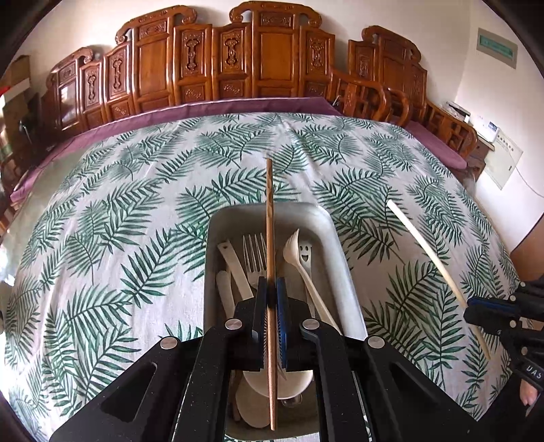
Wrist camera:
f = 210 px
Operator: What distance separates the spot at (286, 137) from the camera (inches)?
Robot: 16.9 inches
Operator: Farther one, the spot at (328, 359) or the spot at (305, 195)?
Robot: The spot at (305, 195)
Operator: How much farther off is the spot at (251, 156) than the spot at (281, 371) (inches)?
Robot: 9.1 inches
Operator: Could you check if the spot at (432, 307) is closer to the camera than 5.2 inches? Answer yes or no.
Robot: No
